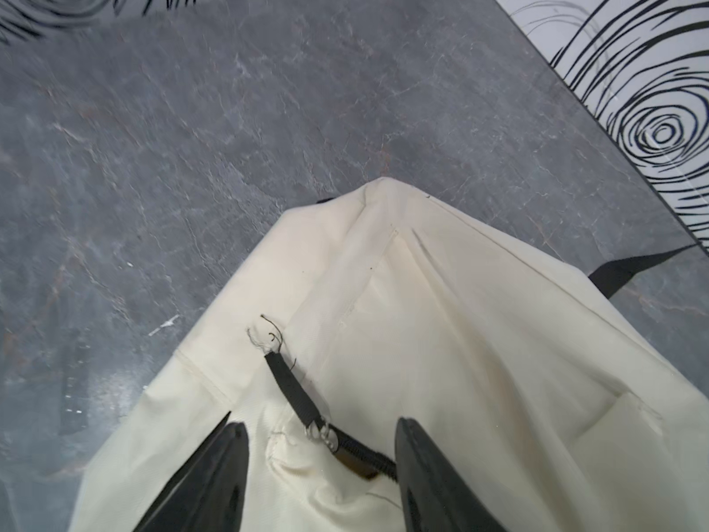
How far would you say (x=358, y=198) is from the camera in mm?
241

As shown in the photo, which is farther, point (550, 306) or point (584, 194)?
point (584, 194)

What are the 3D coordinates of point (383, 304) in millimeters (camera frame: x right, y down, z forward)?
(19, 26, 215)

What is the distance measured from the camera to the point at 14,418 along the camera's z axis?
7.32 inches

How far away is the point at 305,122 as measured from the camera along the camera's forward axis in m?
0.32

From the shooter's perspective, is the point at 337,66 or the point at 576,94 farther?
the point at 576,94

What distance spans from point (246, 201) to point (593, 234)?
0.37m

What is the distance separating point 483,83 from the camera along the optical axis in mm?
398

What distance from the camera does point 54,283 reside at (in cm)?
21.6

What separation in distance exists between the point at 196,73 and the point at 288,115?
0.11 meters

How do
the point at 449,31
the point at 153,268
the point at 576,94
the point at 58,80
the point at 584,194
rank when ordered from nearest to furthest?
the point at 153,268 → the point at 58,80 → the point at 584,194 → the point at 449,31 → the point at 576,94

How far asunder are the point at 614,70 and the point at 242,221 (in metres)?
0.51

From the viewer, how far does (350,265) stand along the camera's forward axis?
0.22 metres

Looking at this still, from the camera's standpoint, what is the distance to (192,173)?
0.893 ft

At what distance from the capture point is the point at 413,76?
1.230 ft

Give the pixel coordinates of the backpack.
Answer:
[457,344]

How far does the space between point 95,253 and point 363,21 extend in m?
0.40

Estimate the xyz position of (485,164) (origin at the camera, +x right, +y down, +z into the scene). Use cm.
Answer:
(14.6, -10.8, 35.7)
